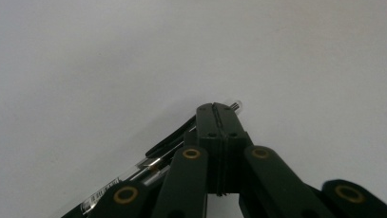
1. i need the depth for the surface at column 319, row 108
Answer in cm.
Approximately 12.9 cm.
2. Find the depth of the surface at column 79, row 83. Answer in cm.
Approximately 12.6 cm.
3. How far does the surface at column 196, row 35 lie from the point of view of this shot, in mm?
Approximately 146 mm.
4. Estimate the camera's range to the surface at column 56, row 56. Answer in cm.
Approximately 13.2 cm.
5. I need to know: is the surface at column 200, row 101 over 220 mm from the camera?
No.
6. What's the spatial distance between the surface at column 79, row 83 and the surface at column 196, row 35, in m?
Approximately 0.084 m.
